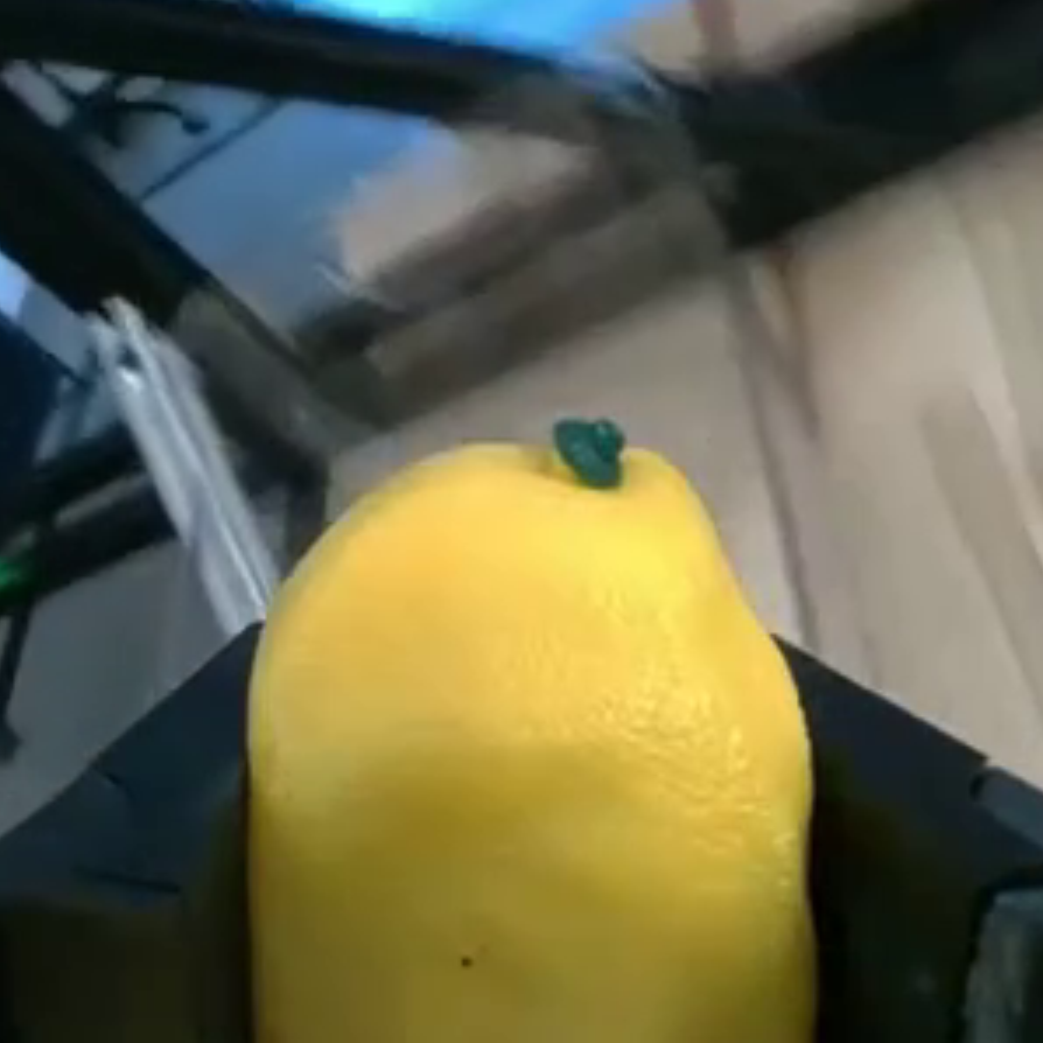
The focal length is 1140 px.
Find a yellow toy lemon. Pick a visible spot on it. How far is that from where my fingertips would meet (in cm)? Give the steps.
Where the fingertips would meet: pixel (536, 680), depth ≈ 10.9 cm
Yellow toy lemon: pixel (533, 747), depth ≈ 7.3 cm
Ahead = object depth - fingertip depth = 7.3 - 10.9 = -3.6 cm
Right of the fingertips ≈ -0.4 cm
Down from the fingertips ≈ -0.2 cm
Straight-line distance = √(ahead² + right² + down²) = √((-3.6)² + (-0.4)² + (-0.2)²) = 3.6 cm
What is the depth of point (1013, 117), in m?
0.34
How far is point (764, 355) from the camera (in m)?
0.35
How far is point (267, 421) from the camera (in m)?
0.42
